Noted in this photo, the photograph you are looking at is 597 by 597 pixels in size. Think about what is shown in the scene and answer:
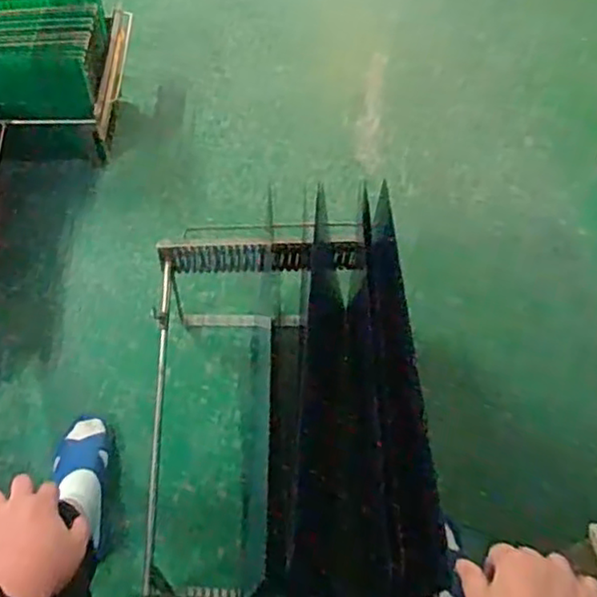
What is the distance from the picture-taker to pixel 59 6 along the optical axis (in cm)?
145.2

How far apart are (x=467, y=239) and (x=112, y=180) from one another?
0.902 m

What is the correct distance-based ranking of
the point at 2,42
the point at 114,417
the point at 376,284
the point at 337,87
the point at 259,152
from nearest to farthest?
the point at 376,284 → the point at 114,417 → the point at 2,42 → the point at 259,152 → the point at 337,87

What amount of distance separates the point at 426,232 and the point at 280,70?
731 millimetres

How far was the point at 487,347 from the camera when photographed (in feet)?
5.142

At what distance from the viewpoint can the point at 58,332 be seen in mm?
1353

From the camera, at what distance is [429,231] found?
1.673m

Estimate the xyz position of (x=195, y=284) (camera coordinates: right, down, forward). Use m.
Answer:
(-0.243, -0.036, 1.465)

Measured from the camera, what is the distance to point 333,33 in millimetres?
2108

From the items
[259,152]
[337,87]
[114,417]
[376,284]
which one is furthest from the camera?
[337,87]

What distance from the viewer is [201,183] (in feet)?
5.337

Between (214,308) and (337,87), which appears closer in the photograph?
(214,308)

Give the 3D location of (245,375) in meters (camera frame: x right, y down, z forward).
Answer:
(-0.119, 0.152, 1.353)

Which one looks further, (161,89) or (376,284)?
(161,89)

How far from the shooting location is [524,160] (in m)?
1.799

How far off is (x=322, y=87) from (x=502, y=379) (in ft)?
3.160

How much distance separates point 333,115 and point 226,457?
1.037 metres

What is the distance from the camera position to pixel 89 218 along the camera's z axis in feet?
5.101

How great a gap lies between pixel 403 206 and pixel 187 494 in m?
0.893

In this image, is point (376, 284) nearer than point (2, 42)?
Yes

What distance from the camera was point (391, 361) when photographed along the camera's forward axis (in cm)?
91.0

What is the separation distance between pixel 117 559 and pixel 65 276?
24.94 inches

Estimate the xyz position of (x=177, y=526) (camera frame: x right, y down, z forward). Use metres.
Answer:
(-0.226, 0.402, 1.180)
